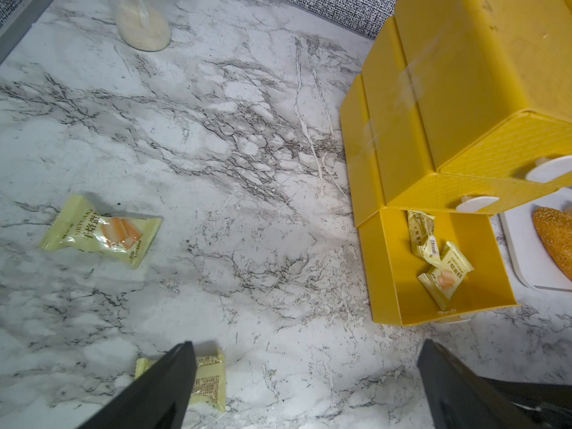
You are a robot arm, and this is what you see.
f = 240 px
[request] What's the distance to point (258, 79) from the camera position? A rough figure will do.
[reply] 39 cm.
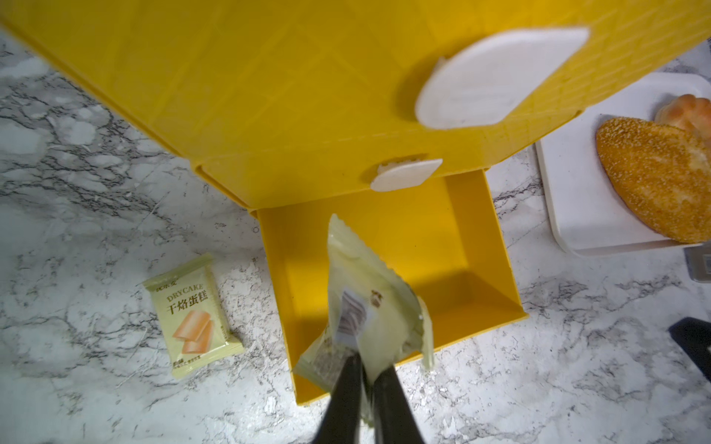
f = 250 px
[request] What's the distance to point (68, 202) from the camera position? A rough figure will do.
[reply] 21 cm.
